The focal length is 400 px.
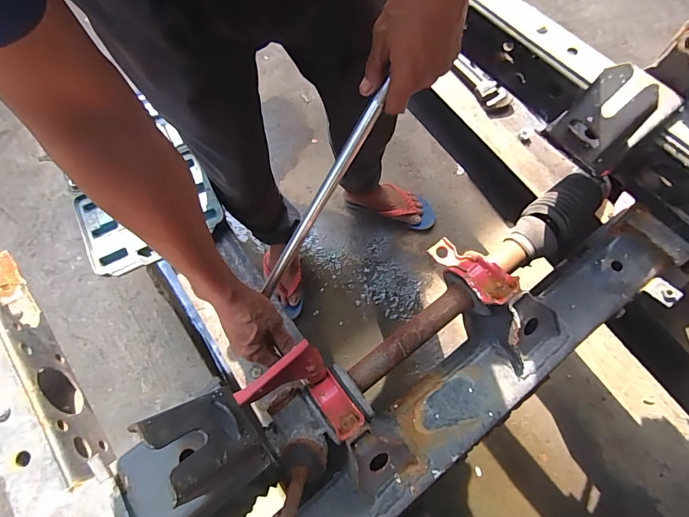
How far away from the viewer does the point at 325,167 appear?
1210 millimetres

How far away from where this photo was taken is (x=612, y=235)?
1.736 feet

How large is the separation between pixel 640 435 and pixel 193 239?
3.657 ft

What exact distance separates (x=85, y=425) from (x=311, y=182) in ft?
2.926

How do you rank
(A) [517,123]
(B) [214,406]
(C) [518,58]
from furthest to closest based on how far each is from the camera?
(A) [517,123]
(C) [518,58]
(B) [214,406]

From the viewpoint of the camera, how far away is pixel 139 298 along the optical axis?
0.998 meters

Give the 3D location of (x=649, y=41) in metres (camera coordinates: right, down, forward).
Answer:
(0.938, -0.670, 1.222)

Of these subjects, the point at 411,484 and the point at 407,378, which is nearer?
the point at 411,484

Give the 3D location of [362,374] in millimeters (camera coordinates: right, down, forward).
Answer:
(22, 143, 486)

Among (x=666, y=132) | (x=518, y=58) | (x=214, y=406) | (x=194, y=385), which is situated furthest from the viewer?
(x=194, y=385)

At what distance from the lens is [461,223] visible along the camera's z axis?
1145 mm

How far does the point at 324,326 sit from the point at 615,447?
2.495 ft

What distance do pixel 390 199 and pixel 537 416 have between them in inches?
26.22

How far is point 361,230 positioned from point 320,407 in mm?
732

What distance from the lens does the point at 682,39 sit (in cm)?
40.9

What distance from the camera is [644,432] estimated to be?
95.6cm

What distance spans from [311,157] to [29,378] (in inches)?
37.92

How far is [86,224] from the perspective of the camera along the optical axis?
71.8cm

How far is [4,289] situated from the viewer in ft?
1.656

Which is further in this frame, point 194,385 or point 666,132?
point 194,385

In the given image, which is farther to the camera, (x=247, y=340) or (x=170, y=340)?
(x=170, y=340)

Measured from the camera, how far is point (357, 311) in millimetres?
1079

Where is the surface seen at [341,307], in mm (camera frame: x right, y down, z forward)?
(-8, 135, 1084)
